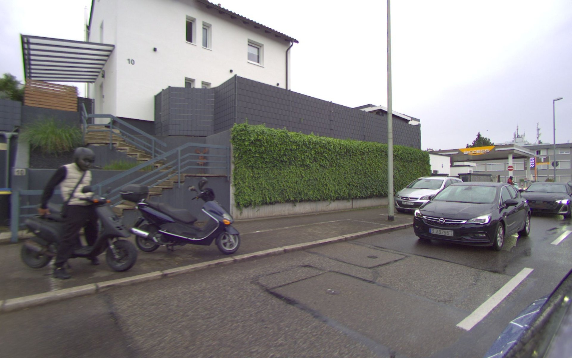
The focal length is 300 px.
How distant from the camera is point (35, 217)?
4175 mm

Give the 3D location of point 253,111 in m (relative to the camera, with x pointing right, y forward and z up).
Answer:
(-1.03, 10.62, 2.22)

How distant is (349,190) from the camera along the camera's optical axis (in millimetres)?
12959

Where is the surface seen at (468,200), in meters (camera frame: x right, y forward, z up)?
(4.46, 7.07, -0.57)

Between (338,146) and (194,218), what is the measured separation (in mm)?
8234

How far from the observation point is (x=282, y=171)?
10.5 metres

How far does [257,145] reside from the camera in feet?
31.9

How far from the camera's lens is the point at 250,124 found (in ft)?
34.1

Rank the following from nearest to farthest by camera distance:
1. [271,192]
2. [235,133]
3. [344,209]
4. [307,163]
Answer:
[235,133], [271,192], [307,163], [344,209]

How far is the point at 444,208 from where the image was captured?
6.69m

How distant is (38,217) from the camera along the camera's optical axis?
4.19 m

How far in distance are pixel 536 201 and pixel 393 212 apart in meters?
6.28

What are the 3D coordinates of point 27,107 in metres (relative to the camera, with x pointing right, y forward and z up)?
(-8.93, 10.37, 2.29)

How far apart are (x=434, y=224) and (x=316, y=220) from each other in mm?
3847

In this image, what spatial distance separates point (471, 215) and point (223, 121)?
320 inches

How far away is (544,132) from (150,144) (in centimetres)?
9292

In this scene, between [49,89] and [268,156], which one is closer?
[268,156]

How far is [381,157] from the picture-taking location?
1447cm

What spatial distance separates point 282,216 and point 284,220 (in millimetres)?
1046

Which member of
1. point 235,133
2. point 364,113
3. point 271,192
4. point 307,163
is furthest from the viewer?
point 364,113

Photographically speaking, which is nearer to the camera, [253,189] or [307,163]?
[253,189]

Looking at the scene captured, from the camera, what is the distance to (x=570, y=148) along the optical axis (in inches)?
2610
